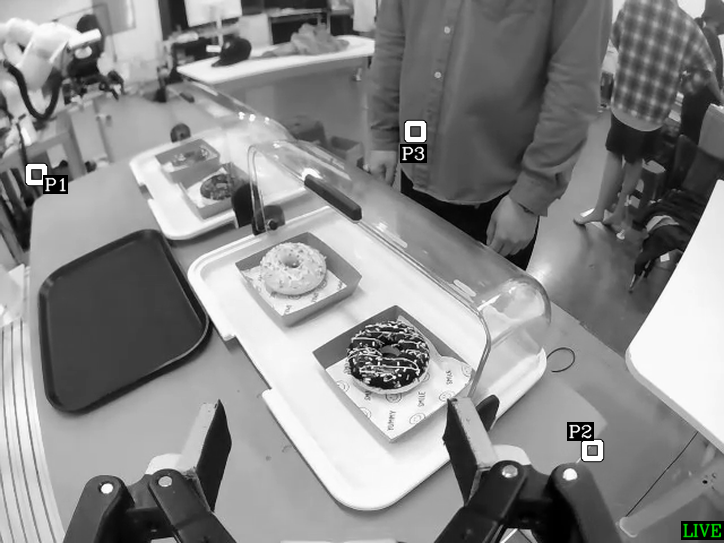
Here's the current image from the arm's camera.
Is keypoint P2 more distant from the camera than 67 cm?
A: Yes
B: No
A
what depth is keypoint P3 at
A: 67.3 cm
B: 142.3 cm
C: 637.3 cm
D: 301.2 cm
A
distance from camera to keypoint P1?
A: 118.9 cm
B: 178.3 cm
B
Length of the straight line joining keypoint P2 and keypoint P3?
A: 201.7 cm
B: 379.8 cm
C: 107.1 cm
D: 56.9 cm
C
